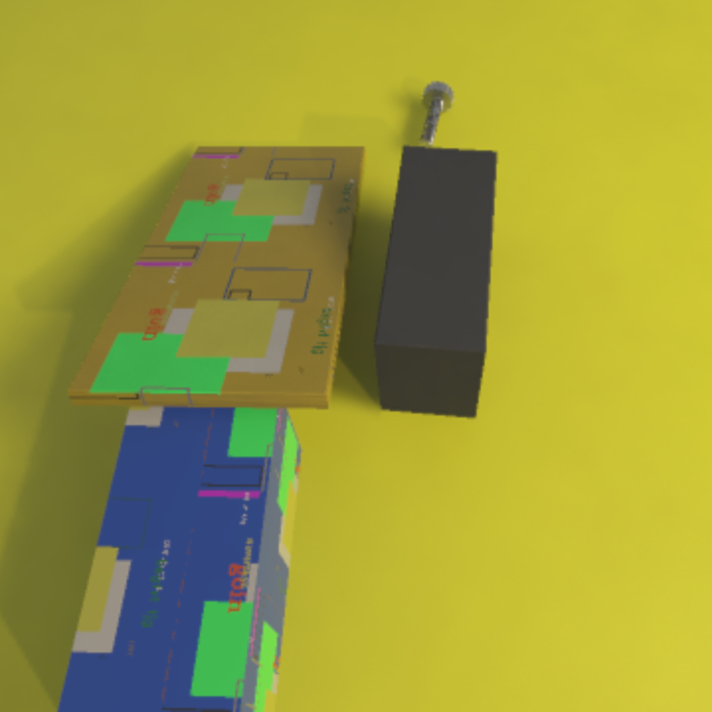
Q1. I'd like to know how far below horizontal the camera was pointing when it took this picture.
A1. Roughly 60 degrees.

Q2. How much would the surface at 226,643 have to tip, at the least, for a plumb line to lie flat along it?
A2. Roughly 90 degrees.

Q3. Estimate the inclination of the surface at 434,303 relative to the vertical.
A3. Roughly 90 degrees.

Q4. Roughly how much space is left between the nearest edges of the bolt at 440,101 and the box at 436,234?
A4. Roughly 4.2 cm.

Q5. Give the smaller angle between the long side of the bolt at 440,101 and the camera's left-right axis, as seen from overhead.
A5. Roughly 77 degrees.

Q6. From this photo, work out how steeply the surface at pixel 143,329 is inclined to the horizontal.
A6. Roughly 18 degrees.

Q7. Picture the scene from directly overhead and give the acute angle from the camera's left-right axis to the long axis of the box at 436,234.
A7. Roughly 82 degrees.

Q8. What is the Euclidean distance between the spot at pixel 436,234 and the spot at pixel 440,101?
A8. Roughly 11.7 cm.

